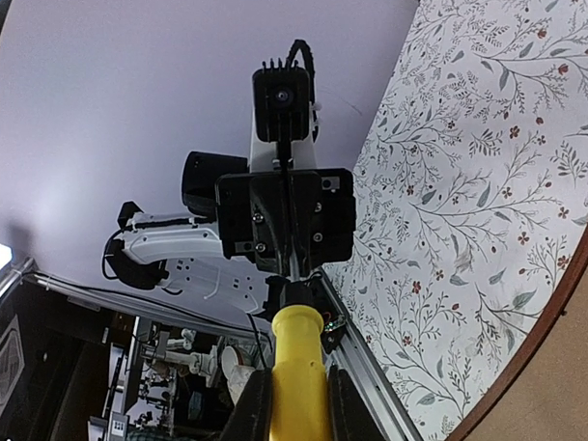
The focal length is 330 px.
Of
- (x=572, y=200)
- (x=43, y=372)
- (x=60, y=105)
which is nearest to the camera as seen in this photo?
(x=572, y=200)

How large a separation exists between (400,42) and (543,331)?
725mm

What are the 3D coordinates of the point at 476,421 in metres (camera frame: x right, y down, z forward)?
(0.187, 0.208, 0.260)

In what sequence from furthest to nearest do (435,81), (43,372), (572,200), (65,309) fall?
(43,372), (65,309), (435,81), (572,200)

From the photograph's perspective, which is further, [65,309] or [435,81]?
[65,309]

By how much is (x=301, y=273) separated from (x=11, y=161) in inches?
33.49

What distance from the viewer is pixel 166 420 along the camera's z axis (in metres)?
3.081

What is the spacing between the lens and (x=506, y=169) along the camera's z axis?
0.338 meters

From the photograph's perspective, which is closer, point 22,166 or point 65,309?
point 22,166

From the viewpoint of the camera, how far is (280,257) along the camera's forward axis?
0.543 ft

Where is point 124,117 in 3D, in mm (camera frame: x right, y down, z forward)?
(-378, -228, 641)

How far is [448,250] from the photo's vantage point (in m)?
0.403

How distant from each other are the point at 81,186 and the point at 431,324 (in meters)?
0.771

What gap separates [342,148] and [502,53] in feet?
1.496

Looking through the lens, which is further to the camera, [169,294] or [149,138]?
[169,294]

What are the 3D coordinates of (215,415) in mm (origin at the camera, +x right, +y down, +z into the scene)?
(-814, 2029, 2952)

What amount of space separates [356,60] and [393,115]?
0.624 ft

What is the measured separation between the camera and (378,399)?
432 millimetres

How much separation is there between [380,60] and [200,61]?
1.392ft

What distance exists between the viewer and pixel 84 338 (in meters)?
0.818

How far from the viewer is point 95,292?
30.50 inches

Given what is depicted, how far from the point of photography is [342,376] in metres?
0.085

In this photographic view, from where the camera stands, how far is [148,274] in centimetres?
45.9
